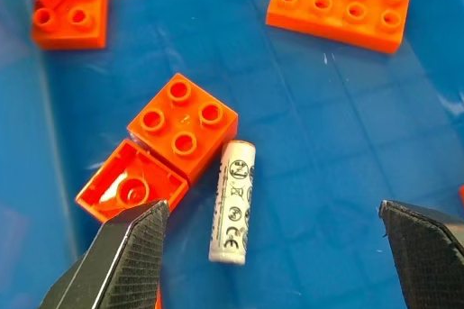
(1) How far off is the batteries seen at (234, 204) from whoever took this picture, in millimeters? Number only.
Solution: 136
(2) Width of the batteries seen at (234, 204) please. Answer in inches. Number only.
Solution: 0.5
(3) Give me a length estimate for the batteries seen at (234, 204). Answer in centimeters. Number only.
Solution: 4.8
